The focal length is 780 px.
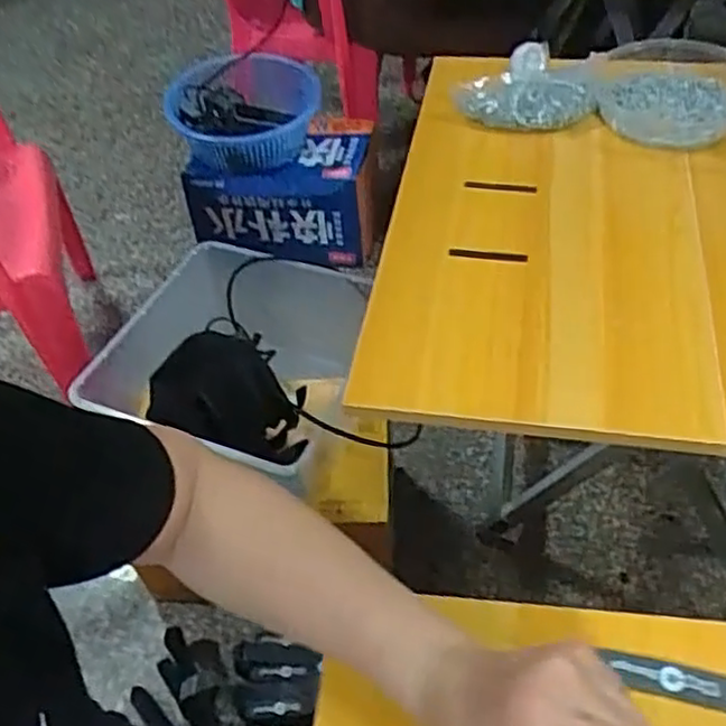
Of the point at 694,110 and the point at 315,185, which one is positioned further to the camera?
the point at 315,185

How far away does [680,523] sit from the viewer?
1.136 m

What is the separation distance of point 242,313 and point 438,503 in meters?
0.412

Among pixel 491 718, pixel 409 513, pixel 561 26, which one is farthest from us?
pixel 561 26

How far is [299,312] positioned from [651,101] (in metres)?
0.515

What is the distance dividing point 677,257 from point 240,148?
78.6 cm

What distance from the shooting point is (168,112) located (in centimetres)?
142.6

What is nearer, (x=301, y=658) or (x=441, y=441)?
(x=301, y=658)

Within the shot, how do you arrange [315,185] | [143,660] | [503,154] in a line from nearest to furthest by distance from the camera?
1. [503,154]
2. [143,660]
3. [315,185]

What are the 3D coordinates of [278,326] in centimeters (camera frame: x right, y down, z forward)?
(-12.0, -5.2, 109.7)

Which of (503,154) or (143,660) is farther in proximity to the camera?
(143,660)

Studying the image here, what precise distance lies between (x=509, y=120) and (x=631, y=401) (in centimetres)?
39.2

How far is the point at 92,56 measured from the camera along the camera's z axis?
2.226 metres

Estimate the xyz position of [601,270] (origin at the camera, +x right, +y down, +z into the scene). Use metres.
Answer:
(0.288, -0.112, 0.939)

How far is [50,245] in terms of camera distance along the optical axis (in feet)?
3.659

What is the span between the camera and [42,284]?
107.1cm

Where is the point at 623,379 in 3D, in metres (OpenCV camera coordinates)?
(0.335, 0.021, 0.998)

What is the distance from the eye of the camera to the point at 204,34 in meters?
2.263

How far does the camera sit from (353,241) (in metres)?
1.480

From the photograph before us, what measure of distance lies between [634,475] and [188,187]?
3.184 feet

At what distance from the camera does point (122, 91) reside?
6.883 feet

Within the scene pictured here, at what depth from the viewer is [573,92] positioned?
2.951ft

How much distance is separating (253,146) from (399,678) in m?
1.119
